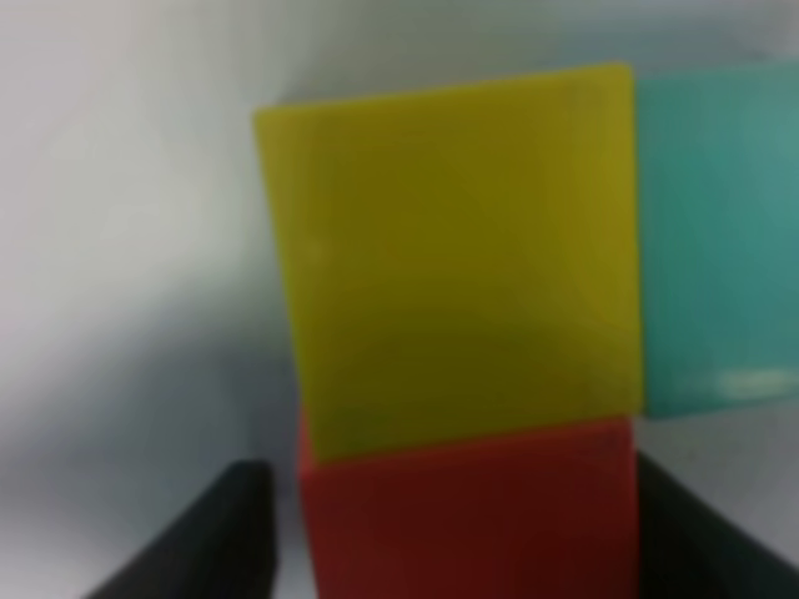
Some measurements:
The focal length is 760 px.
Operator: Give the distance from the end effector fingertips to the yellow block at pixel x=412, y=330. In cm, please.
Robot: about 4.1 centimetres
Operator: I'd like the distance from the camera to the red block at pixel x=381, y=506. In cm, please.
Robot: about 9.3 centimetres
